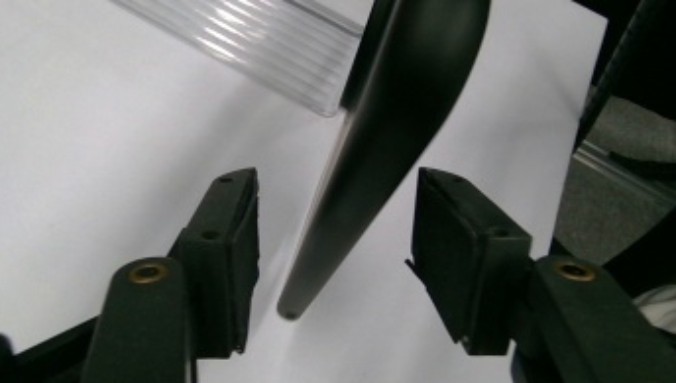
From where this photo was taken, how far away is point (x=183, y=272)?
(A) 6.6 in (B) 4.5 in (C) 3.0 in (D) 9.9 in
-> (C) 3.0 in
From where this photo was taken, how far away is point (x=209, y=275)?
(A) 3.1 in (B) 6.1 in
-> (A) 3.1 in
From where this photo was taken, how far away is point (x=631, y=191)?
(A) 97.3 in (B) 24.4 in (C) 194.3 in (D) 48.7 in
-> (D) 48.7 in
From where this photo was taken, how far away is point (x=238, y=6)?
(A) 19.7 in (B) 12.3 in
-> (B) 12.3 in
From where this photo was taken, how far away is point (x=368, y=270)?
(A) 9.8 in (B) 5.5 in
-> (A) 9.8 in
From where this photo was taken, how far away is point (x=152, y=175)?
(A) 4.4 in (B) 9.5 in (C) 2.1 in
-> (B) 9.5 in
